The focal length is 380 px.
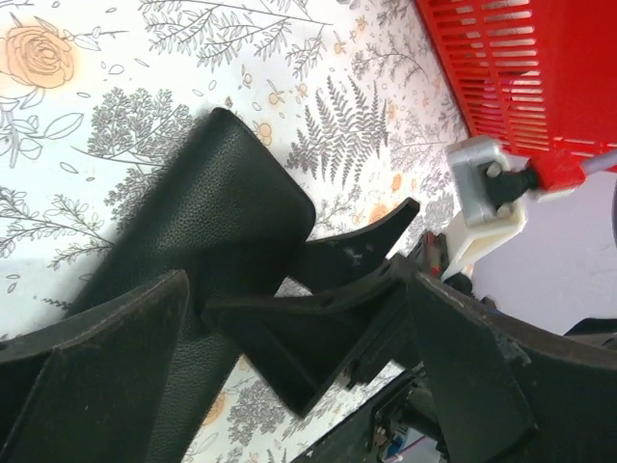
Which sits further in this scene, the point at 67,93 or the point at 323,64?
the point at 323,64

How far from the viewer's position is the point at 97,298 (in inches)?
7.55

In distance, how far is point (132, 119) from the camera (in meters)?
0.21

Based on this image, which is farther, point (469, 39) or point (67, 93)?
point (469, 39)

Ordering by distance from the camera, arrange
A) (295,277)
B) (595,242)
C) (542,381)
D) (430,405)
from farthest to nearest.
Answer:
(595,242)
(430,405)
(295,277)
(542,381)

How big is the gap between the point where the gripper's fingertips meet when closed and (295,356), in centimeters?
6.5

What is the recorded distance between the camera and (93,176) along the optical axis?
19.7 cm

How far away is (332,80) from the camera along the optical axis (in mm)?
322

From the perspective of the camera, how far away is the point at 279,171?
256mm

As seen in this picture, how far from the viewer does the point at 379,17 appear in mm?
355

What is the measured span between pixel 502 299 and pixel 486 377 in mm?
735

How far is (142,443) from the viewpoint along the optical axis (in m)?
0.11

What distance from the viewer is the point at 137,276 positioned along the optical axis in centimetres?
20.1

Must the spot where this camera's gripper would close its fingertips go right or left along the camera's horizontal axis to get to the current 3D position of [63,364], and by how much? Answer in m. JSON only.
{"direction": "left", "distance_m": 0.045}

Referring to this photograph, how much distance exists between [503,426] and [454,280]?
0.387 ft

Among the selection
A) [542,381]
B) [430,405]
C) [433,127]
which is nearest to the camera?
[542,381]

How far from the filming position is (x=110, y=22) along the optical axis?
18.9cm

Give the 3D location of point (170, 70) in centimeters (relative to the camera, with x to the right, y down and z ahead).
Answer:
(-7.6, -9.5, 21.7)

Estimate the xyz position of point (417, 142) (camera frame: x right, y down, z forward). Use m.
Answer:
(0.142, -0.112, 0.458)

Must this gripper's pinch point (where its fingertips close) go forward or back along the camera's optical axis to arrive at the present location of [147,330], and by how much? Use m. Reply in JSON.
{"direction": "back", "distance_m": 0.036}

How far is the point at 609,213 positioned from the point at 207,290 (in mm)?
665

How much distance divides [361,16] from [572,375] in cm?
35.0

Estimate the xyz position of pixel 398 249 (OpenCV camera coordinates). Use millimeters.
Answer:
(122, 18, 473)

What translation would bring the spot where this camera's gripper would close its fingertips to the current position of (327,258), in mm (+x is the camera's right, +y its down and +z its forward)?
(21, 0, 133)

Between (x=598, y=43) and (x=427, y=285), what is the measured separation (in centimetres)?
35.5

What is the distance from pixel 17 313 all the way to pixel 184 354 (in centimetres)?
8.9

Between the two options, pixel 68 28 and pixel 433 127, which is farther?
pixel 433 127
